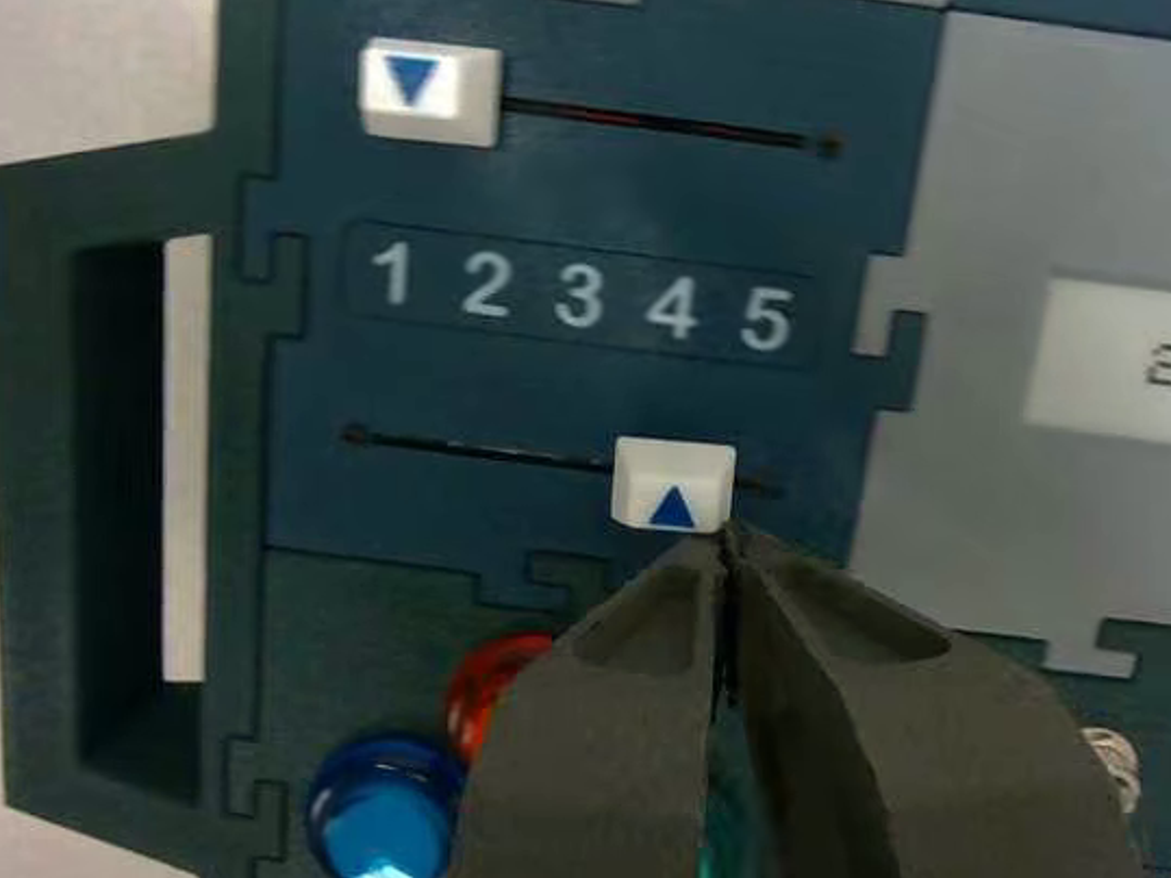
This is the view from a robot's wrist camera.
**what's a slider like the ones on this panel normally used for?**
It's moved along its slot to set or adjust a value.

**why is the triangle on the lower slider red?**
It isn't, it's blue.

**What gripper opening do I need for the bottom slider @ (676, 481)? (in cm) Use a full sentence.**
The breadth of the bottom slider @ (676, 481) is about 1.8 cm.

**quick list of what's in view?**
Two white sliders, numbered panel, blue and red round parts, grey panel, dark handle-like frame, gripper fingers.

